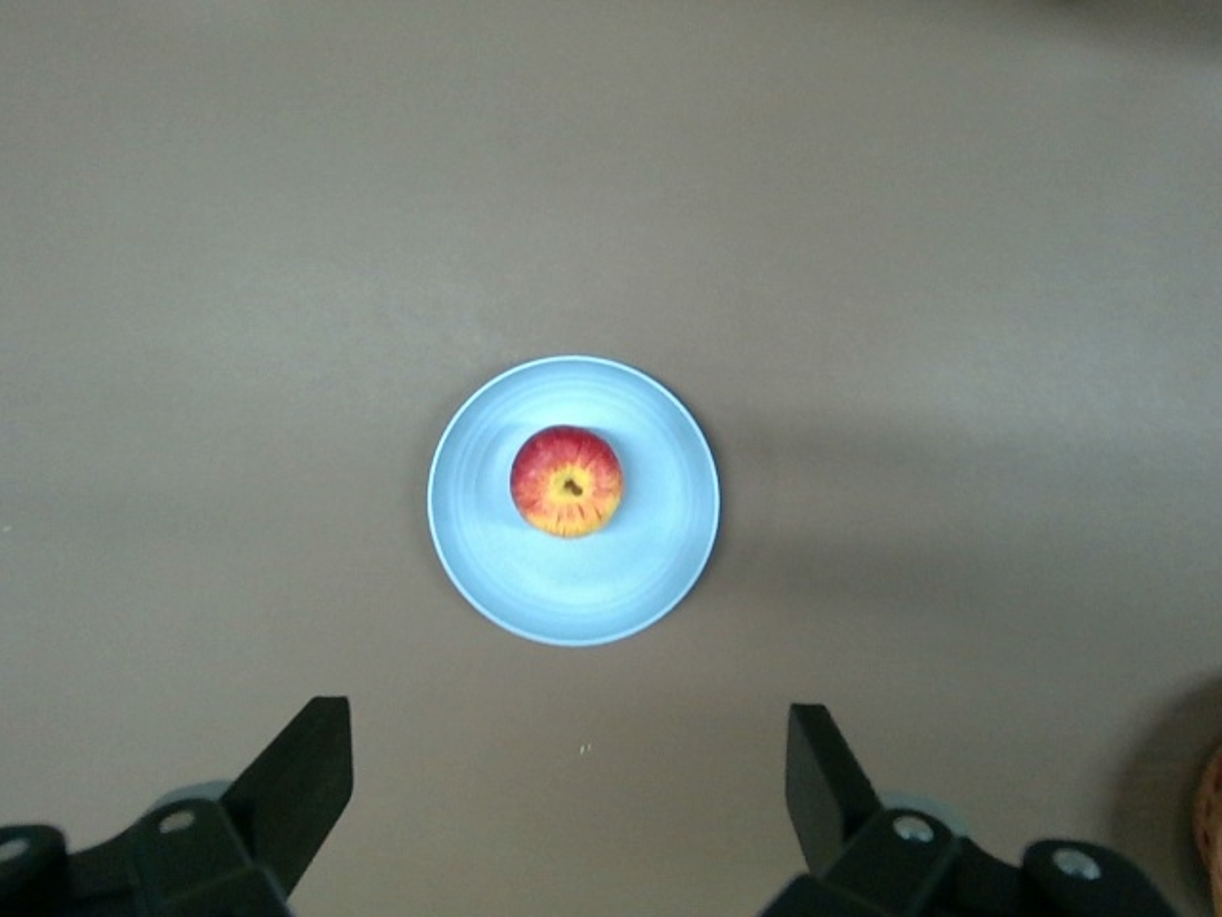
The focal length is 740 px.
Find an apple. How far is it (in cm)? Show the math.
Location: (566, 476)
Opposite edges: (516, 455), (617, 506)
Size in the image = √((617 − 516)² + (506 − 455)²) = 113 px
Physical size ≈ 7.1 cm
Depth = focal length × physical size ÷ size in the image = 740 × 7.1 ÷ 113 = 46.5 cm
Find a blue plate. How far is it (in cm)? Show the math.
Location: (587, 591)
Opposite edges: (428, 500), (718, 500)
Size in the image = 718 − 428 = 290 px
Physical size ≈ 20.2 cm
Depth = focal length × physical size ÷ size in the image = 740 × 20.2 ÷ 290 = 51.5 cm
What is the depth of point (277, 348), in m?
0.528
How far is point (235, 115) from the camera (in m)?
0.513
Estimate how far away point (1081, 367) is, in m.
0.519
